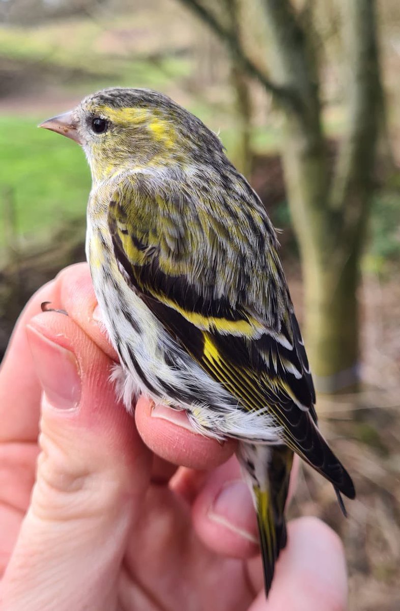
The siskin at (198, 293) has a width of 3.6 centimetres.
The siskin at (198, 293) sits 14.6 centimetres from the camera.
